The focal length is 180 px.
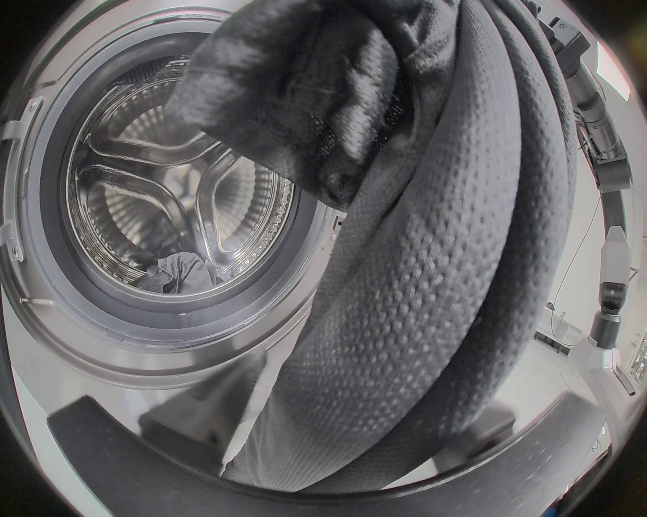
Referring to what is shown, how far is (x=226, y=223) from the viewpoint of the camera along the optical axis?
422mm

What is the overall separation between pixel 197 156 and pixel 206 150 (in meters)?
0.023

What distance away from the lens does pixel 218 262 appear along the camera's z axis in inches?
17.02

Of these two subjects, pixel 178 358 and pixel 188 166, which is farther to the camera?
pixel 188 166

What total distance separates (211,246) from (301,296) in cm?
30.4

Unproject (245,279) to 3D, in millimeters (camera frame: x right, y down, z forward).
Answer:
(-120, 33, 255)

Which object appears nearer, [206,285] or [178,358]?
[178,358]

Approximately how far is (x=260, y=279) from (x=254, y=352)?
0.362ft

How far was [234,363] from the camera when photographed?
208mm

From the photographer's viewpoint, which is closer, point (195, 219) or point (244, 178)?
point (195, 219)

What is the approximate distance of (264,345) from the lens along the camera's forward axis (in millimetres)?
240

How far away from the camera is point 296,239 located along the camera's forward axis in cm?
24.3

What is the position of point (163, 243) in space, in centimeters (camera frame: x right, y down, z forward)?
(-38.5, -3.4, 33.2)

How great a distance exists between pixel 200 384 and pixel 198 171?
39.9cm

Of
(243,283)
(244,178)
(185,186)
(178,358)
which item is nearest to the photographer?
(178,358)

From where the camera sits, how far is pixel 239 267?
0.465 m

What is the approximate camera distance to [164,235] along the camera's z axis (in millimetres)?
327

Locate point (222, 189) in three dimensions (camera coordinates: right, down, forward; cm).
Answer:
(-24.4, -16.6, 37.4)

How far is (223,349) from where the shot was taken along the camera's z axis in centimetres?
19.4

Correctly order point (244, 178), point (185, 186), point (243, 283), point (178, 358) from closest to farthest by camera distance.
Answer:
point (178, 358), point (243, 283), point (185, 186), point (244, 178)

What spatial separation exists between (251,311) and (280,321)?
2.37 inches

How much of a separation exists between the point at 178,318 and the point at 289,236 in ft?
0.617

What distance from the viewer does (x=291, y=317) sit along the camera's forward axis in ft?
0.868
